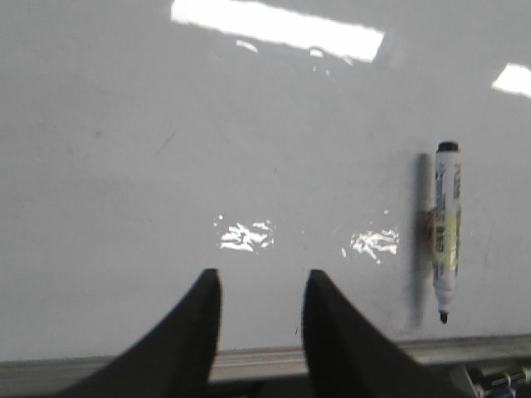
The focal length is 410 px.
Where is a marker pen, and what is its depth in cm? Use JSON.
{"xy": [446, 211], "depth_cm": 28.4}
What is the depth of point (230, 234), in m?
0.25
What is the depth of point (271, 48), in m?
0.26
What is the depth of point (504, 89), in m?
0.33
